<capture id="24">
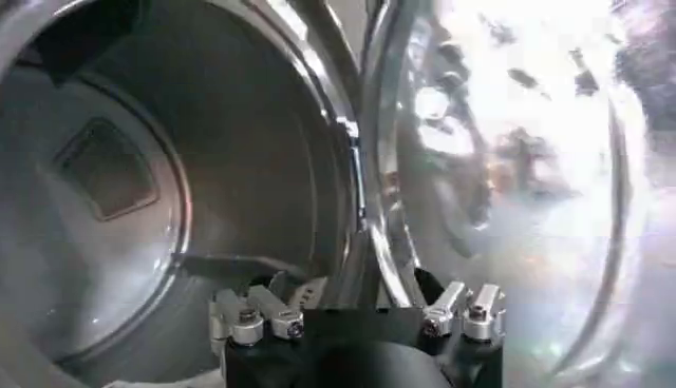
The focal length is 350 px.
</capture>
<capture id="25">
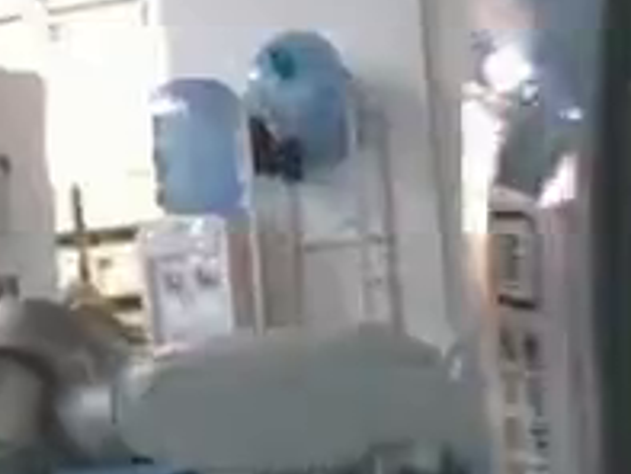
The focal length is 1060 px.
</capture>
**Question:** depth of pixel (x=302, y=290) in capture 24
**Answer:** ~499 millimeters

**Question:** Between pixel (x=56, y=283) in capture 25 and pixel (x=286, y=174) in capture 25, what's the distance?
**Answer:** ~895 millimeters

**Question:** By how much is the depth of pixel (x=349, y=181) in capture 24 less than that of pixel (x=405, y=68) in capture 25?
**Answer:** 3502 millimeters

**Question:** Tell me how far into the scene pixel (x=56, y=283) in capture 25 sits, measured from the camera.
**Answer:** ~3906 millimeters

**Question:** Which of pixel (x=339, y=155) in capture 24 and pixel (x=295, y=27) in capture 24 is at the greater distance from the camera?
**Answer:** Pixel (x=339, y=155) in capture 24

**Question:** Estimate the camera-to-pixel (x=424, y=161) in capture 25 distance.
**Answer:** ~4014 millimeters

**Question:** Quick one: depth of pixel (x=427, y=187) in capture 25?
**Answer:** ~4000 millimeters

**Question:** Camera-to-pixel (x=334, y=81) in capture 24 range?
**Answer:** ~523 millimeters

